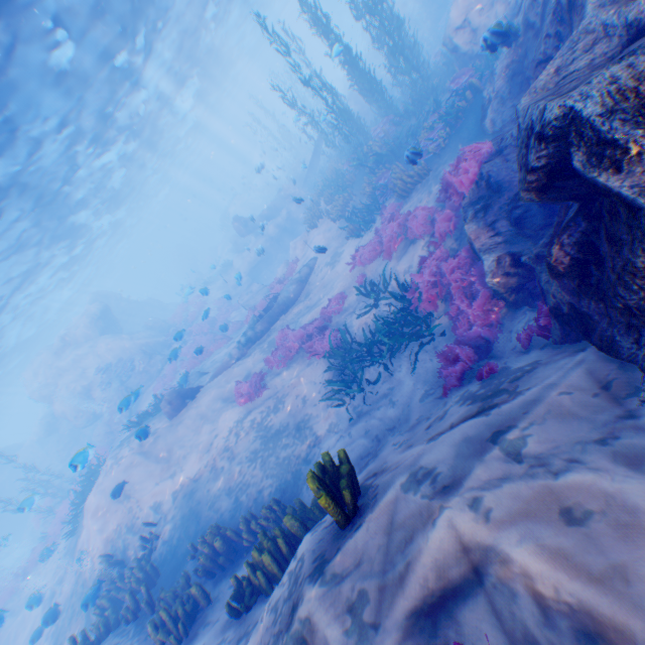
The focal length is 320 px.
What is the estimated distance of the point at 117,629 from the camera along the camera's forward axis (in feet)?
25.5

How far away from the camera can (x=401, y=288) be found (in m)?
9.76

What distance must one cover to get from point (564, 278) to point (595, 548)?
3099 mm

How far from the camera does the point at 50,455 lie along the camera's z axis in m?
32.2

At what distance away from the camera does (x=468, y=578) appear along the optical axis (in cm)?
227

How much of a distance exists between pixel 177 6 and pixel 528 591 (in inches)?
1031

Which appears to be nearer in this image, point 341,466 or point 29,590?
point 341,466

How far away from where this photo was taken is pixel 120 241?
4981 centimetres

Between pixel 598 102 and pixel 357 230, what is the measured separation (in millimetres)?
13049

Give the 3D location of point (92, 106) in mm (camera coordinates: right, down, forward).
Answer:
(-11704, -10987, 16391)

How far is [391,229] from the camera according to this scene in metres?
11.1

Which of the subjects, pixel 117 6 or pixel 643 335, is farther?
pixel 117 6

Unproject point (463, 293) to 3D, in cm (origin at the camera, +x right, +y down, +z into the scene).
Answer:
(333, -68, 764)

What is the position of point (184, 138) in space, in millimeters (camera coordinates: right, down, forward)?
(-18196, -24327, 42656)

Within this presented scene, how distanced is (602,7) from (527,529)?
19.4 ft

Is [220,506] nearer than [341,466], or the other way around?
[341,466]

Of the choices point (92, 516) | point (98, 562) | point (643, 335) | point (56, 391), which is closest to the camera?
point (643, 335)

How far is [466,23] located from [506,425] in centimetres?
1583

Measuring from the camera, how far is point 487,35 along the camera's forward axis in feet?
24.9

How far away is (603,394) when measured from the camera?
3115mm

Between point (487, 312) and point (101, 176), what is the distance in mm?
28480

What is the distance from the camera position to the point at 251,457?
10.2 meters

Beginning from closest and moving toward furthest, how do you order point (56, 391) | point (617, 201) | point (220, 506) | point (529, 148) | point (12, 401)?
1. point (617, 201)
2. point (529, 148)
3. point (220, 506)
4. point (56, 391)
5. point (12, 401)
